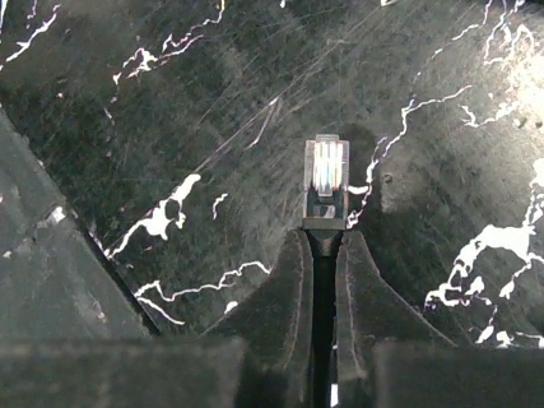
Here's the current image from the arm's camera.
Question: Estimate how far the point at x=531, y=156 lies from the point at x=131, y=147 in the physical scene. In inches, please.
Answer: 5.0 inches.

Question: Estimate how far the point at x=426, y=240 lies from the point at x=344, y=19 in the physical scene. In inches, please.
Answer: 2.8 inches.

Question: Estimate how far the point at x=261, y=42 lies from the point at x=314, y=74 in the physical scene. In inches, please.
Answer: 0.8 inches.

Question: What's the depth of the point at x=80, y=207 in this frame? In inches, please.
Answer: 7.9 inches.

